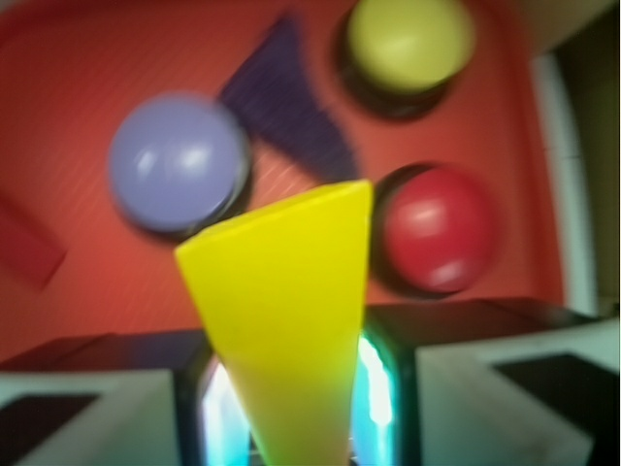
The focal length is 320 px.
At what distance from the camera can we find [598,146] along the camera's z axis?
22.2 centimetres

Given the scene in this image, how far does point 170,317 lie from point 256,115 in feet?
0.435

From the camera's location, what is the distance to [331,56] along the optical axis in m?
0.208

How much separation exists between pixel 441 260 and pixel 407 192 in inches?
1.65

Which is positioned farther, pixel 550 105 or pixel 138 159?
pixel 550 105

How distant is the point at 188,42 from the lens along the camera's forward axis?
0.669 feet

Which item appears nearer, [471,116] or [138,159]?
[138,159]

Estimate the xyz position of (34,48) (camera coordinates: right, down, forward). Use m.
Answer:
(-0.179, -0.130, 0.196)

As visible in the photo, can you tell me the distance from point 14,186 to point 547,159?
355mm

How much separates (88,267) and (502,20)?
0.333 metres

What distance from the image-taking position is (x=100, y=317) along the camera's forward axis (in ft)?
0.624

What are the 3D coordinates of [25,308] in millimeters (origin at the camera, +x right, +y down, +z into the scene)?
(-168, 44, 186)

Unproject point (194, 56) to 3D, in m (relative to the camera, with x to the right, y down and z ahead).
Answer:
(-0.066, -0.118, 0.204)

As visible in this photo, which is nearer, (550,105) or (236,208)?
(236,208)

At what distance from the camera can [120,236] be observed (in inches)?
7.63

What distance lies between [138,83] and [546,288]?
307 millimetres

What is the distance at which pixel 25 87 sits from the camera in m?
0.194

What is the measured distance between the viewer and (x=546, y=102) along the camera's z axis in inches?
8.95

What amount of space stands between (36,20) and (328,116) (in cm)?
21.4

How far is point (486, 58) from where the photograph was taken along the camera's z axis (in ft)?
0.724

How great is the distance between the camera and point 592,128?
8.83 inches
